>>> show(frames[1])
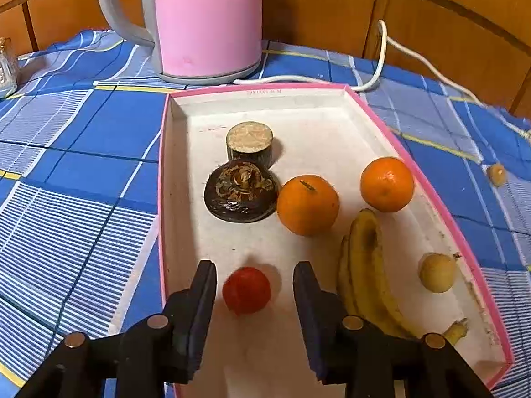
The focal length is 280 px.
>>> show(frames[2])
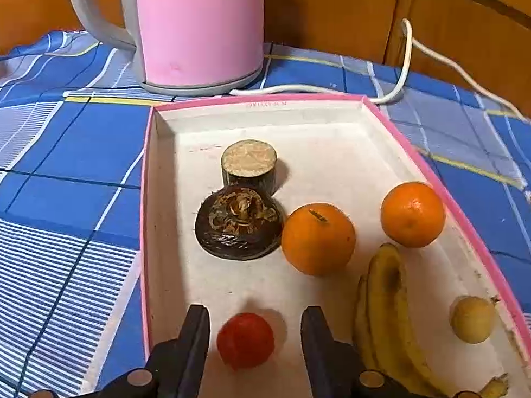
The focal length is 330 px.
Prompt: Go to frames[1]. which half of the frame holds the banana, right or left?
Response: Right

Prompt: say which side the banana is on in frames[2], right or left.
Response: Right

